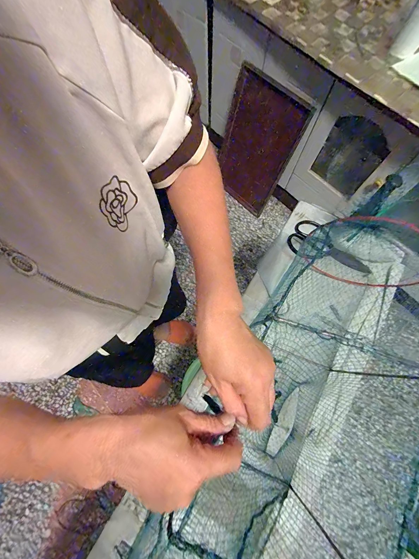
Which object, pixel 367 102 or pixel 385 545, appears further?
pixel 385 545

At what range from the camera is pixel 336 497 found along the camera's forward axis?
38.08 inches

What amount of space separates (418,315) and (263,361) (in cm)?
134.5

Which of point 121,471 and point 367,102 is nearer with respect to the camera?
point 121,471

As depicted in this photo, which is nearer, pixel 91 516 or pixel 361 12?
pixel 361 12

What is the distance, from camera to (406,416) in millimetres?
1084

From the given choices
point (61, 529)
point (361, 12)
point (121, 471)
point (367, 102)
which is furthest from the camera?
point (61, 529)

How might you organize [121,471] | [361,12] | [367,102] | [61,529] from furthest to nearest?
[61,529], [361,12], [367,102], [121,471]

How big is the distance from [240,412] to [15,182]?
26.1cm

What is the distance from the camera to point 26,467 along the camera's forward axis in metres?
0.187

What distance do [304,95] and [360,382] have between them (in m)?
1.246

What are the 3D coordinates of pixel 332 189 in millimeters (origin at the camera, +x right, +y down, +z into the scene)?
(571, -415, 1126)

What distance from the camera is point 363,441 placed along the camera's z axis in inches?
41.67

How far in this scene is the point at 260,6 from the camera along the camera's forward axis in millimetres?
841

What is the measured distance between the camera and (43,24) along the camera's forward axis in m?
0.145

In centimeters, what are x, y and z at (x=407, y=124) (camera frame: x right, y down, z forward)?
(58.2, -45.5, 71.5)

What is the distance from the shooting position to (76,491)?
1034mm

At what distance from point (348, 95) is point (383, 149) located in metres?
0.217

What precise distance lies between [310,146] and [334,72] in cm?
30.6

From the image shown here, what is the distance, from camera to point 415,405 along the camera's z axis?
1104mm

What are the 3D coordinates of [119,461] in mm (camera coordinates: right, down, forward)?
(-71, 144, 192)

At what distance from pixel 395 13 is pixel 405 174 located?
494 millimetres

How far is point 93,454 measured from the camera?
19.2 cm
